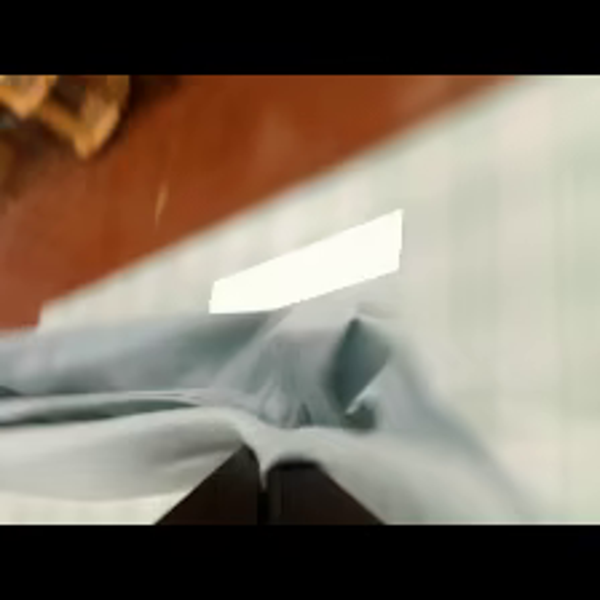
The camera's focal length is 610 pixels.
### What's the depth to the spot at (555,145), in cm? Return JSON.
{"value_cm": 44.6}

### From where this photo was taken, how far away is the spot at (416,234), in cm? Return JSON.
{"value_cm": 51.3}

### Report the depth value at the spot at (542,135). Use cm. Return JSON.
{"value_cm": 45.5}

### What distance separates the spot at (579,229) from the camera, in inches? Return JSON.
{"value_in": 16.5}

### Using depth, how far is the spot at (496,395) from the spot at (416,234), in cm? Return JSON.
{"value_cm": 15.7}

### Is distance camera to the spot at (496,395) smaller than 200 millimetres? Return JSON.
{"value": false}

